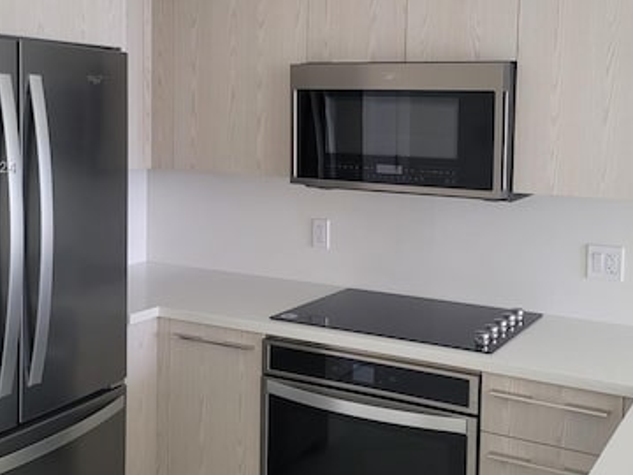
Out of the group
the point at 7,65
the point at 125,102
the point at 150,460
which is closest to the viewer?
the point at 7,65

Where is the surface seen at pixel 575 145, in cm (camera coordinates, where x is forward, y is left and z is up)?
(231, -75, 27)

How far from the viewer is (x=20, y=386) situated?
2.21 m

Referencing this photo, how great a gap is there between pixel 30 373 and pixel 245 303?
82cm

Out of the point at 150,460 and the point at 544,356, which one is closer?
the point at 544,356

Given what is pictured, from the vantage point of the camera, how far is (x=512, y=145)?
7.84 feet

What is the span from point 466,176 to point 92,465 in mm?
1405

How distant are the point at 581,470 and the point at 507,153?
2.92ft

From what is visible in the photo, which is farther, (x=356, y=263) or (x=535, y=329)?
(x=356, y=263)

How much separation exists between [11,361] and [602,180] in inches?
65.9

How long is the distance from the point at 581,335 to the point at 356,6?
4.14 ft

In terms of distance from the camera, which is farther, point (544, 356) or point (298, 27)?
point (298, 27)

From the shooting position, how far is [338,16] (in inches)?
104

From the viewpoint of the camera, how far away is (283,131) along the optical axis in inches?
111

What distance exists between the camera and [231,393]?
8.97 ft

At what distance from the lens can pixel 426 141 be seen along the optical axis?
2481 millimetres

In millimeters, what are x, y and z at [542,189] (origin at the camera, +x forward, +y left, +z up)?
(2380, -670, 144)

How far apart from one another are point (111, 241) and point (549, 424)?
1346 mm

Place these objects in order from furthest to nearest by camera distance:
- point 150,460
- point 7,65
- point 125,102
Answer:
1. point 150,460
2. point 125,102
3. point 7,65

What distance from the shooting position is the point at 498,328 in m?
2.44

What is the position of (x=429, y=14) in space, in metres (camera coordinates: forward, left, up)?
(2.49, -0.36, 0.70)

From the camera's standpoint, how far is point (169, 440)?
9.54ft

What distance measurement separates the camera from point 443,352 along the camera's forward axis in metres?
2.31
